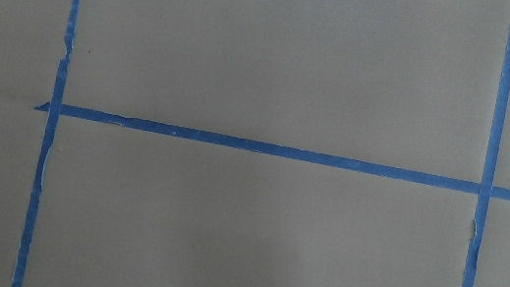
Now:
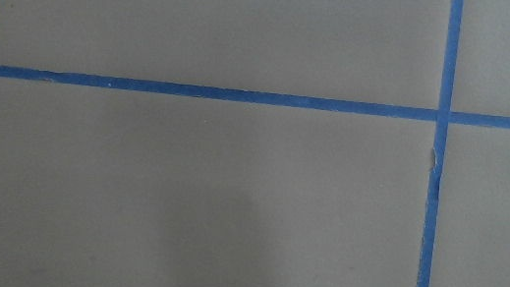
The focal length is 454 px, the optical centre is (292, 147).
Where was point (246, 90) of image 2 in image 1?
[302, 150]
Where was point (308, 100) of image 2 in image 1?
[359, 164]
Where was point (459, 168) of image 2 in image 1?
[497, 240]
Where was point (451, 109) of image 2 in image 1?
[493, 184]
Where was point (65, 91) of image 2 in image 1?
[131, 136]
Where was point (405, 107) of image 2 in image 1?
[450, 178]
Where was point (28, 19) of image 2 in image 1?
[104, 65]
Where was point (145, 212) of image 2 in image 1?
[196, 257]
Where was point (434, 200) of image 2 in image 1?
[472, 269]
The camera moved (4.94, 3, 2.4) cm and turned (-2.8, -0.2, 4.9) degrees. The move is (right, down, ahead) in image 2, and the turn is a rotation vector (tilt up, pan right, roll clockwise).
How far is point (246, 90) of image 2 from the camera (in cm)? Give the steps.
Match in image 1: (302, 150)
Lens distortion: small
Corrected for the turn = (302, 150) rotated by (2.8, 0.2, -4.9) degrees = (303, 127)
Shift in x = 303 − 246 = 57 px
Pixels from centre = 303 − 292 = 11 px
Depth = (focal length × move right − pixels from centre × move ahead) / shift = (454 × 4.94 − 11 × 2.4) / 57 = (2242.76 − 26.4) / 57 = 2216.36 / 57 = 38.9 cm
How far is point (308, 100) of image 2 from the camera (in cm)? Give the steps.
Match in image 1: (359, 164)
Lens distortion: small
Corrected for the turn = (359, 164) rotated by (2.8, 0.2, -4.9) degrees = (361, 136)
Shift in x = 361 − 308 = 53 px
Pixels from centre = 361 − 292 = 69 px
Depth = (focal length × move right − pixels from centre × move ahead) / shift = (454 × 4.94 − 69 × 2.4) / 53 = (2242.76 − 165.6) / 53 = 2077.16 / 53 = 39.2 cm
